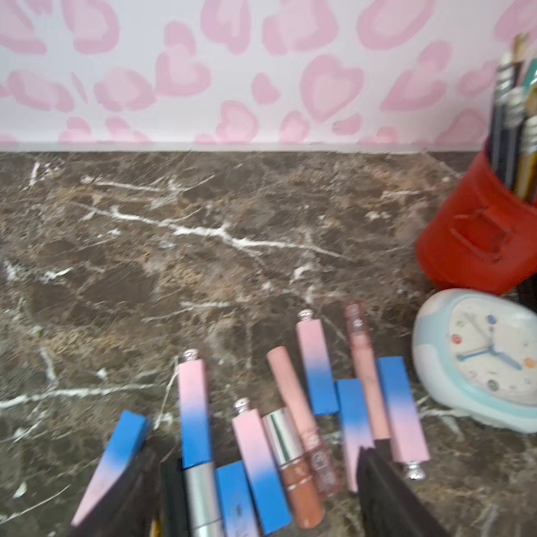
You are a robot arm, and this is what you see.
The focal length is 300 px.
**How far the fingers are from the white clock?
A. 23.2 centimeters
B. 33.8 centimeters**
A. 23.2 centimeters

